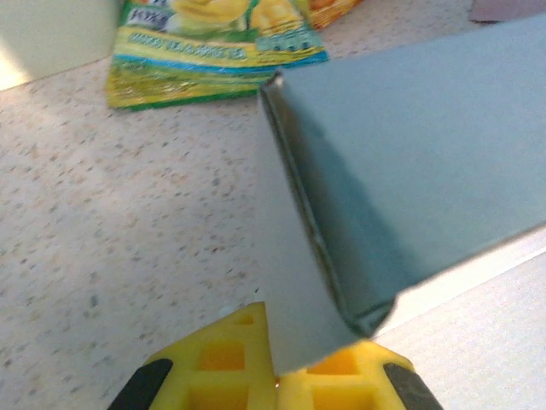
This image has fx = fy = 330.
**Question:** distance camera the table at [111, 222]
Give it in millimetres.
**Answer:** About 173 millimetres.

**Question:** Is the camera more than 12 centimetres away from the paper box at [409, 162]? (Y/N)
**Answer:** N.

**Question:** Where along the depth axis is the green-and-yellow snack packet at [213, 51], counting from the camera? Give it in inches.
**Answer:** About 7.5 inches.

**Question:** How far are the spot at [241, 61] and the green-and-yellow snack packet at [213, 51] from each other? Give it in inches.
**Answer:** About 0.6 inches.

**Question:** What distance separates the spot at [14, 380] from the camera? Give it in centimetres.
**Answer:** About 14.3 centimetres.

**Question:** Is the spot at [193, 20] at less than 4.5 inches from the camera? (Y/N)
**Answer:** N.

